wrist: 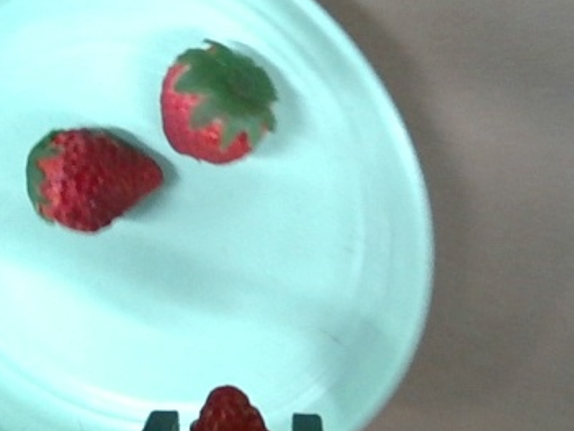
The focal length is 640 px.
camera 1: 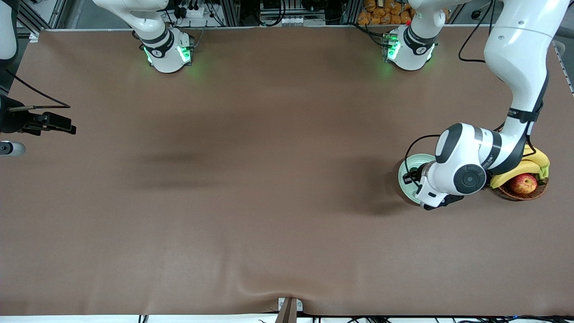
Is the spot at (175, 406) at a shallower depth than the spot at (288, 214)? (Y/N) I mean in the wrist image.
N.
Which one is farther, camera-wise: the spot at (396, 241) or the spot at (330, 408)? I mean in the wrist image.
The spot at (330, 408).
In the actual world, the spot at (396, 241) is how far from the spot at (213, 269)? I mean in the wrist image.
2.5 in.
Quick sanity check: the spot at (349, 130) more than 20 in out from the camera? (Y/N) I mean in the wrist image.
N.
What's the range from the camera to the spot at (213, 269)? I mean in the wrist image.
8.3 in.
